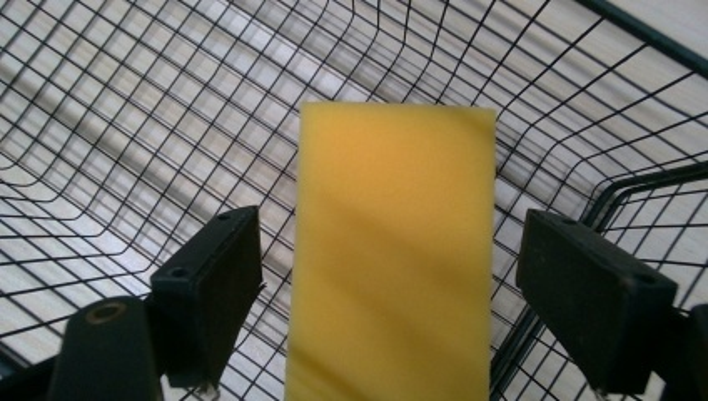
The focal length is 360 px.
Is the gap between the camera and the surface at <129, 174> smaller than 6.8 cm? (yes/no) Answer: no
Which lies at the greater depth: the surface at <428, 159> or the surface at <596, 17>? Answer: The surface at <596, 17>.
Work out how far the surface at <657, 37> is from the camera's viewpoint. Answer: 8.8 cm, roughly.
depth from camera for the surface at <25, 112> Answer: It's 16.7 cm away.
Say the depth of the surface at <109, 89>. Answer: 16.6 cm or so.
